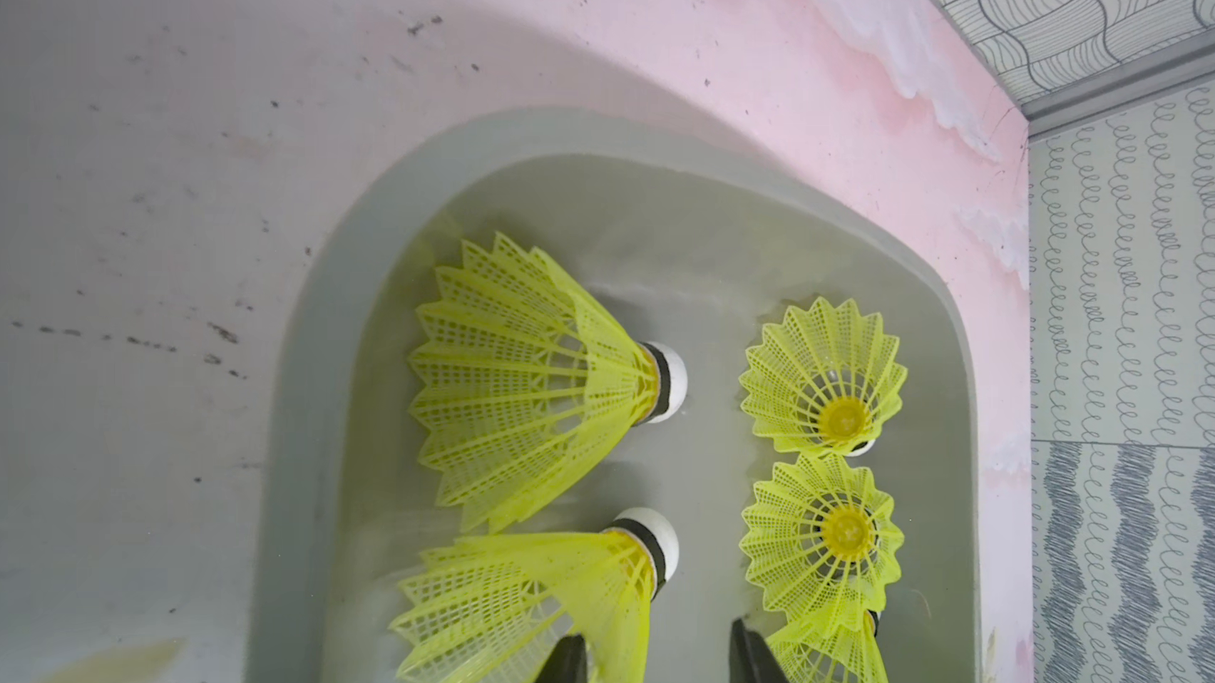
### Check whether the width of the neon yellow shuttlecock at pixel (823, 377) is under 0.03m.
No

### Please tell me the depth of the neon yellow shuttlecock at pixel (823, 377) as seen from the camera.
0.21m from the camera.

